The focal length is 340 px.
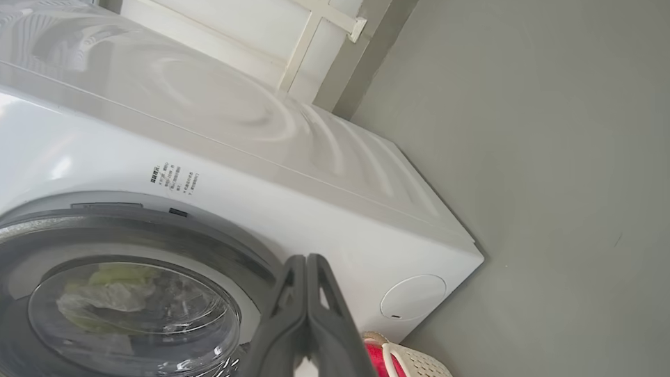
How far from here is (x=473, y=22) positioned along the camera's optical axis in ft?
2.541

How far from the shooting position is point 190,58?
596 mm

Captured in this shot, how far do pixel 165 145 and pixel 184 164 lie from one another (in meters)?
0.026

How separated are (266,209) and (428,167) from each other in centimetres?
44.3

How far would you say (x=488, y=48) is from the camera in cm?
70.7

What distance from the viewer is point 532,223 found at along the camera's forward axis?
0.494 meters

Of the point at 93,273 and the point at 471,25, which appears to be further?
the point at 471,25

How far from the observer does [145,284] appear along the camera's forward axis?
0.430 m

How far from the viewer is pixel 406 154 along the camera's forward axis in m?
0.809

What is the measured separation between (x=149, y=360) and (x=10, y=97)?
1.490 ft

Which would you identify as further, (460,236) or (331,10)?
(331,10)

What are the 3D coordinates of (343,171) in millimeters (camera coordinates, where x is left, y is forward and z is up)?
(-12, 518, 24)

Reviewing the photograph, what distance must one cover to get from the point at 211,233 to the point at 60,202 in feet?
0.518

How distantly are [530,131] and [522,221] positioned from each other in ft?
0.470

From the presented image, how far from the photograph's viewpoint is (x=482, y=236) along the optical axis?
559 mm

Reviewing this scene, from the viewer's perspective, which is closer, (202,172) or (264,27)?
(202,172)

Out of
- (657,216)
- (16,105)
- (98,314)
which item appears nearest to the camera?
(16,105)

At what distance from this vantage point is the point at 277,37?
108.4 centimetres

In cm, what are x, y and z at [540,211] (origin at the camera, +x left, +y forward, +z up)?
(-27.8, 49.1, -3.2)

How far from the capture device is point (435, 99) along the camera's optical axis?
79.6 centimetres

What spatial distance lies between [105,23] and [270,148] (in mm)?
373

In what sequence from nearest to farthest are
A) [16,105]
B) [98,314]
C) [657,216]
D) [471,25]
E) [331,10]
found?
[16,105] < [657,216] < [98,314] < [471,25] < [331,10]

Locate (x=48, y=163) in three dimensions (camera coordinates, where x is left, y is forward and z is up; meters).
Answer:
(0.287, 0.310, 0.027)
